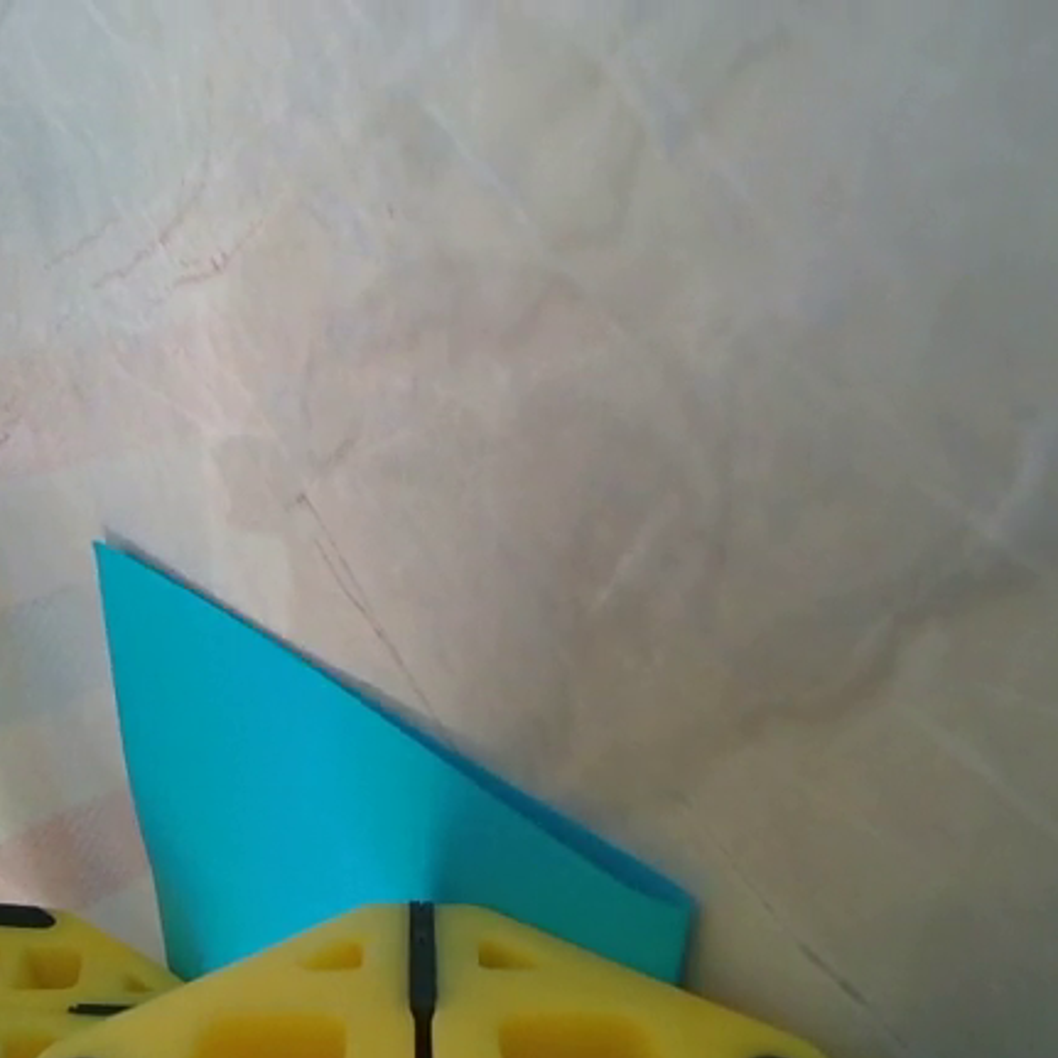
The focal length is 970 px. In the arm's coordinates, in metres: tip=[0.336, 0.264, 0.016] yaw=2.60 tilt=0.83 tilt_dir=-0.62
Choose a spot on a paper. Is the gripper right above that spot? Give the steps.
Paper: at (295, 811)
Spot straight below the gripper: (463, 929)
Gap right in the image ≈ -0.025 m
Gap up in the image ≈ 0.001 m
Image right, in the arm's axes = (cos(yaw), sin(yaw)) = (cos(2.60), sin(2.60)) = (-0.857, 0.516)
Image up, in the arm's axes = (-sin(yaw), cos(yaw)) = (-0.516, -0.857)
Move = gap right × image right + gap up × image up = -0.025 × (-0.857, 0.516) + 0.001 × (-0.516, -0.857) = (0.021, -0.014) m
New position = tip + move = (0.336, 0.264) + (0.021, -0.014) = (0.357, 0.250) m
Length of the move = √(0.021² + (-0.014)²) = 0.025 m
Lined up (within 0.02 m)? 0.025 ≥ 0.02, so no
